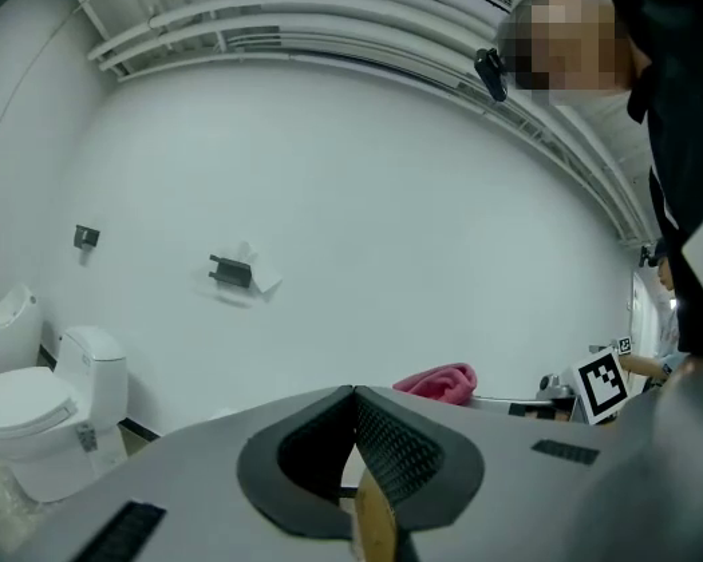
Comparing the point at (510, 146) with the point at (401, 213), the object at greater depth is the point at (510, 146).
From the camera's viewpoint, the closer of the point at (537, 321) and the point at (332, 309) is the point at (332, 309).
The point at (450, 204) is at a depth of nine hundred sixty-one millimetres.
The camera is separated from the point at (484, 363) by nine hundred thirteen millimetres.
